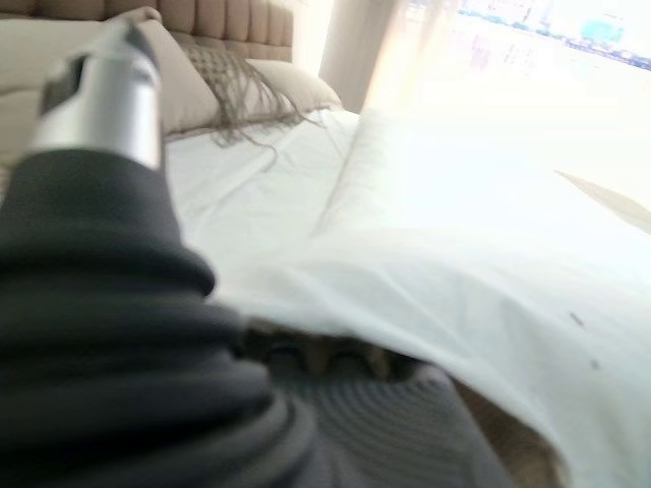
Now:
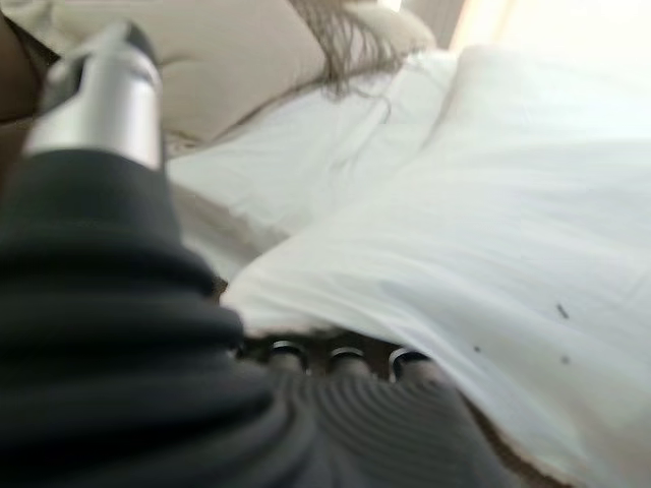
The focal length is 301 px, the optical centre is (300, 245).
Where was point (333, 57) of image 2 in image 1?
[226, 105]
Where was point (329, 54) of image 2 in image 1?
[222, 102]
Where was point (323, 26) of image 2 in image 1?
[218, 76]
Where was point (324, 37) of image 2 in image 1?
[219, 85]
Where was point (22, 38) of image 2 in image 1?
out of view
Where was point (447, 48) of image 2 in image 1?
[362, 109]
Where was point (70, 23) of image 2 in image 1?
out of view
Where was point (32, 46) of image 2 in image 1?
out of view
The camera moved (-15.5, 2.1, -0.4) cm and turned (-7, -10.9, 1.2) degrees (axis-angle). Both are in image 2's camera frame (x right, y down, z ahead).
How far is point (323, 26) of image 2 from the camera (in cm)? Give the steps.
Same point in image 1: (218, 76)
Lens distortion: small
Corrected for the turn = (218, 76) rotated by (7, 10.9, -1.2) degrees = (269, 32)
Disparity in x = 269 - 323 = -54 px
Pixels from centre = 269 - 300 = -31 px
Depth = (focal length × move right - pixels from centre × move ahead) / disparity = (301 × (-15.5) - (-31) × (-0.4)) / (-54) = (-4665.5 - 12.4) / (-54) = -4677.9 / (-54) = 86.6 cm
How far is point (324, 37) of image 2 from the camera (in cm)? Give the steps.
Same point in image 1: (219, 85)
Lens distortion: small
Corrected for the turn = (219, 85) rotated by (7, 10.9, -1.2) degrees = (271, 42)
Disparity in x = 271 - 324 = -53 px
Pixels from centre = 271 - 300 = -29 px
Depth = (focal length × move right - pixels from centre × move ahead) / disparity = (301 × (-15.5) - (-29) × (-0.4)) / (-53) = (-4665.5 - 11.6) / (-53) = -4677.1 / (-53) = 88.2 cm
